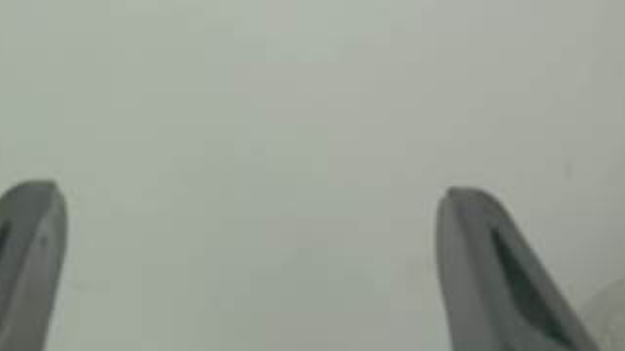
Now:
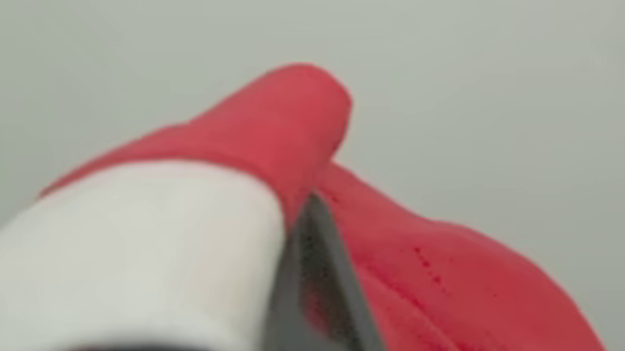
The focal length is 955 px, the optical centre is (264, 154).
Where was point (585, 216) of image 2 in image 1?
[468, 128]
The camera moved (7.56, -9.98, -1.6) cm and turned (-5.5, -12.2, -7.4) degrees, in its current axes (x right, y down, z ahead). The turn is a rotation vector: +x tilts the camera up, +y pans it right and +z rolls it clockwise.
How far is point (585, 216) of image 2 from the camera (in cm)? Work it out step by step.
In image 1: (468, 128)
Lens distortion: small
Without the rotation = (468, 128) rotated by (5.5, 12.2, 7.4) degrees = (704, 73)
Shift in y = 73 - 216 = -143 px
Pixels from centre = 73 - 154 = -81 px
Depth = (focal length * move down - pixels from centre * move ahead) / shift = (955 * (-9.98) - (-81) * (-1.6)) / (-143) = (-9530.9 - 129.6) / (-143) = -9660.5 / (-143) = 67.6 cm
